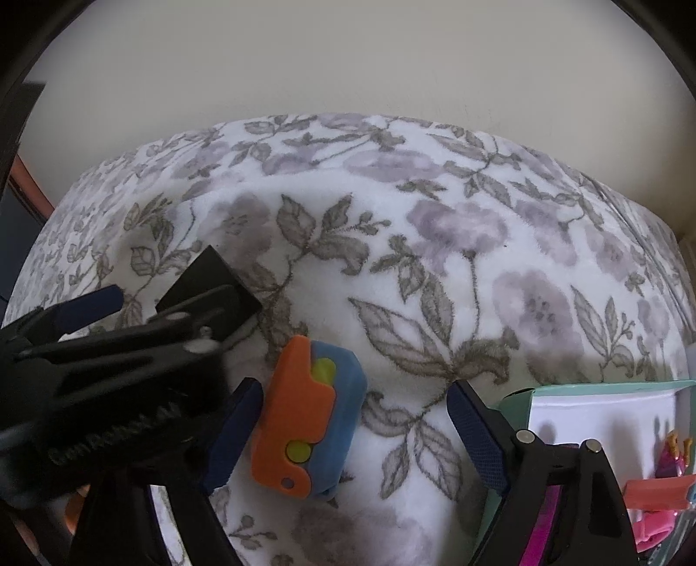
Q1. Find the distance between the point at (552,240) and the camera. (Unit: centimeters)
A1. 16 centimeters

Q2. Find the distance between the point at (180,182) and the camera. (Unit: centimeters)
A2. 22 centimeters

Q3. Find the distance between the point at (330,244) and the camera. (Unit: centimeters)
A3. 16 centimeters

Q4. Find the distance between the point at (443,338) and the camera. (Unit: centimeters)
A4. 13 centimeters

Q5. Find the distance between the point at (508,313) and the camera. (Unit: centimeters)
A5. 14 centimeters

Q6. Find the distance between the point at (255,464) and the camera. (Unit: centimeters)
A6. 9 centimeters

